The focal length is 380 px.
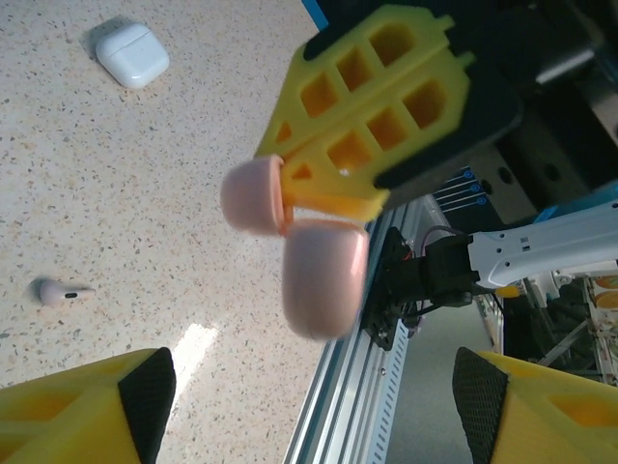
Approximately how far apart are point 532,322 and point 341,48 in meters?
4.002

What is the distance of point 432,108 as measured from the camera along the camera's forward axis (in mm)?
101

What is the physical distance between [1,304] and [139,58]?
21.0 cm

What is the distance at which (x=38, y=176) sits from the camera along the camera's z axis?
0.251 meters

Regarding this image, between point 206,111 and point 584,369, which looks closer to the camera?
point 206,111

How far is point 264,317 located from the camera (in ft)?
1.228

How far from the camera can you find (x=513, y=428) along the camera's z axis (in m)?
0.068

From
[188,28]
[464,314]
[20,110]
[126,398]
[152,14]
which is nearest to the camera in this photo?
[126,398]

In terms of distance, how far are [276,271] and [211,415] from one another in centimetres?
15.2

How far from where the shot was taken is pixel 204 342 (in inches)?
12.50

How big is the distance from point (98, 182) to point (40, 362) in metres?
0.129

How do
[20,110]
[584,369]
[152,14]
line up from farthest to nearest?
[584,369]
[152,14]
[20,110]

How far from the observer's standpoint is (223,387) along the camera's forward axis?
1.056ft

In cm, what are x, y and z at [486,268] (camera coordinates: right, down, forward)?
(21.0, 4.4, 44.4)

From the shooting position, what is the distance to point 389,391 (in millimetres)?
513

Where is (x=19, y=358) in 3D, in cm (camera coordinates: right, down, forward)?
(-17.2, 7.5, 22.1)

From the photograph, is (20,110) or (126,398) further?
(20,110)

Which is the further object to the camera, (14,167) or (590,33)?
(14,167)

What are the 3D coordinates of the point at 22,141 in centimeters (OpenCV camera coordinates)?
(-19.1, -6.0, 24.8)

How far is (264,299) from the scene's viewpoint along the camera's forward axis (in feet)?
1.247

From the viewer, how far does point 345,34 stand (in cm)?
10.3

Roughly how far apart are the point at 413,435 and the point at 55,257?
20.25 inches

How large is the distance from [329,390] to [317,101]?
0.378m
